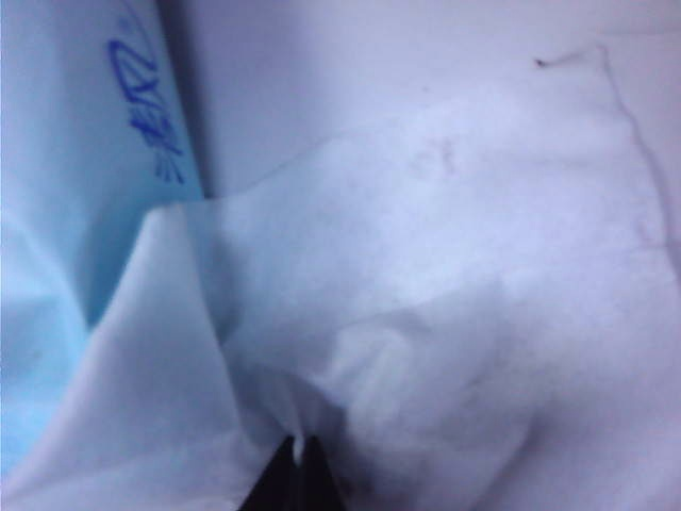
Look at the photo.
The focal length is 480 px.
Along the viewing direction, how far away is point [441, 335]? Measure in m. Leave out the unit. 0.107
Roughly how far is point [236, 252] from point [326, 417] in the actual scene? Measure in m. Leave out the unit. 0.043
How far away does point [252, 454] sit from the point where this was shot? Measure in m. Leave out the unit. 0.109
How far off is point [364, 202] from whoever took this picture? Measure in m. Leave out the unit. 0.114
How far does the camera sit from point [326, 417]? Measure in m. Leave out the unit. 0.108
